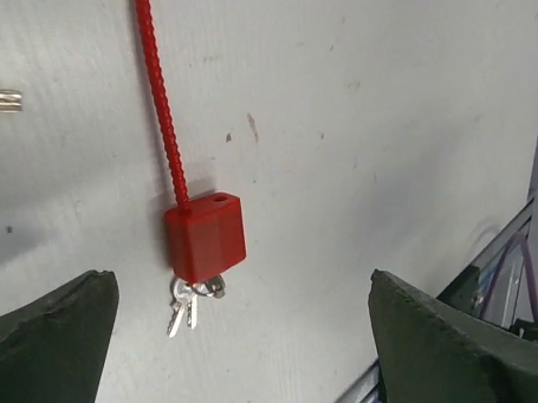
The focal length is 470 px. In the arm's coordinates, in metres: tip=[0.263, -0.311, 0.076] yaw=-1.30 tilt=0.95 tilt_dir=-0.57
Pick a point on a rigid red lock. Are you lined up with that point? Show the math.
Rigid red lock: pixel (205, 235)
Spot straight below the gripper: (132, 234)
Offset right in the image ≈ 0.024 m
Offset up in the image ≈ -0.003 m
Image right, in the arm's axes = (cos(yaw), sin(yaw)) = (cos(-1.30), sin(-1.30)) = (0.267, -0.964)
Image up, in the arm's axes = (-sin(yaw), cos(yaw)) = (0.964, 0.267)
Move = offset right * image right + offset up * image up = 0.024 * (0.267, -0.964) + (-0.003) * (0.964, 0.267) = (0.004, -0.024) m
Target = tip + move = (0.263, -0.311) + (0.004, -0.024) = (0.267, -0.335) m
Distance to move = sqrt(0.004^2 + (-0.024)^2) = 0.024 m
Lined up (within 0.02 m)? 0.024 >= 0.02, so no
